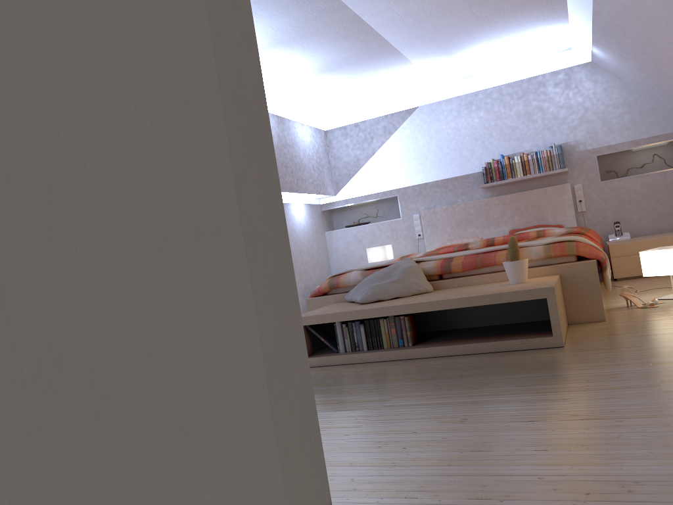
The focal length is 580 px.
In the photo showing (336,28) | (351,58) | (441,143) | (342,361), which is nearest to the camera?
(342,361)

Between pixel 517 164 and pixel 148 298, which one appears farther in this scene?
pixel 517 164

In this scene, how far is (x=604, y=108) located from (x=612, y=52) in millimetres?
859

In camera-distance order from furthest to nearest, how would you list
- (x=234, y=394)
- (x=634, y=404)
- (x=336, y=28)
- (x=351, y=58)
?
(x=351, y=58) → (x=336, y=28) → (x=634, y=404) → (x=234, y=394)

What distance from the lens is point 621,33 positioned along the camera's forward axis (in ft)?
15.2

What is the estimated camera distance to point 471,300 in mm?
3057

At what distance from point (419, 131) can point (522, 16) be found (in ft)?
6.77

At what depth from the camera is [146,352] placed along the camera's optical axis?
143 cm

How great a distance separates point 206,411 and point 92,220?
561 millimetres

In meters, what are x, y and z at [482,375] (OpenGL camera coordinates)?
(0.65, -0.55, -2.60)

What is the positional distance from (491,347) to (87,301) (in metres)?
2.14

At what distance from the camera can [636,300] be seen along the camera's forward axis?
12.2ft

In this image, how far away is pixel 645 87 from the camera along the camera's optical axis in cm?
565

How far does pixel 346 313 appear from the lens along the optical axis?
132 inches

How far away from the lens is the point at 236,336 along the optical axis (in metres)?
1.32

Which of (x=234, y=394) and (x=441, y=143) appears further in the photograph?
(x=441, y=143)

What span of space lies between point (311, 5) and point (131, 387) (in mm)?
3344

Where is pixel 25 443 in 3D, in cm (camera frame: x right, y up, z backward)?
(-87, -53, -162)

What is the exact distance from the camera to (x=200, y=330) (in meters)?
1.36

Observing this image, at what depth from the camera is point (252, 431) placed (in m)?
1.32

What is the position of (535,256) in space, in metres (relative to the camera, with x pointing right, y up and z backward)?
(1.24, -0.02, -3.61)

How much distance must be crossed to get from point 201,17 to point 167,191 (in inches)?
15.8

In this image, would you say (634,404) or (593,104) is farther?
(593,104)
